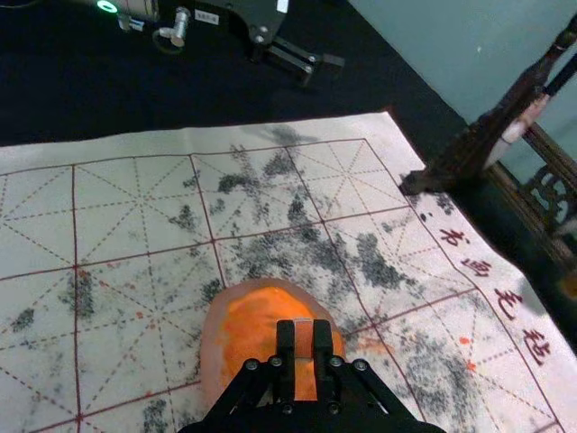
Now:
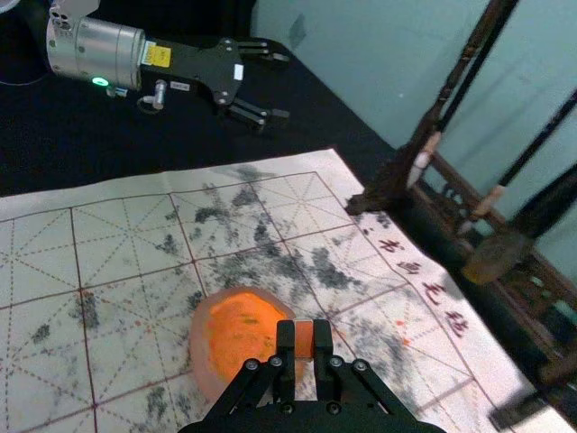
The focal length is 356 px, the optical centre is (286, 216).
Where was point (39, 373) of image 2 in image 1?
[15, 371]
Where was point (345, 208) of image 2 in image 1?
[399, 187]
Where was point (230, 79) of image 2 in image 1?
[271, 11]
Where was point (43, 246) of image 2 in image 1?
[37, 210]
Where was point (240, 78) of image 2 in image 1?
[284, 9]
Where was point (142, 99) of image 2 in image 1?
[159, 32]
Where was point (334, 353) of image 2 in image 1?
[380, 373]
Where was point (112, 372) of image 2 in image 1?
[104, 375]
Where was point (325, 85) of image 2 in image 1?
[381, 35]
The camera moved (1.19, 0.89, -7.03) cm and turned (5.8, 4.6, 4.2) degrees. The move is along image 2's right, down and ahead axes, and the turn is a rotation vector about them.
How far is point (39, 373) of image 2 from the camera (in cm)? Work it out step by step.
In image 1: (15, 371)
Lens distortion: small
With the camera's turn undone = (15, 371) rotated by (-5.8, -4.6, -4.2) degrees = (-35, 453)
Disparity in y = 453 - 373 = 80 px
Pixels from centre = 453 - 216 = 237 px
Depth = (focal length * move down - pixels from centre * move ahead) / disparity = (356 * 0.89 - 237 * (-7.03)) / 80 = (316.84 - (-1666.11)) / 80 = 1982.95 / 80 = 24.8 cm
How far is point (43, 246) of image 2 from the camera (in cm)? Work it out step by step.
In image 1: (37, 210)
Lens distortion: small
With the camera's turn undone = (37, 210) rotated by (-5.8, -4.6, -4.2) degrees = (-8, 268)
Disparity in x = -8 - 43 = -51 px
Pixels from centre = -8 - 286 = -294 px
Depth = (focal length * move right - pixels from centre * move ahead) / disparity = (356 * 1.19 - (-294) * (-7.03)) / (-51) = (423.64 - 2066.82) / (-51) = -1643.18 / (-51) = 32.2 cm
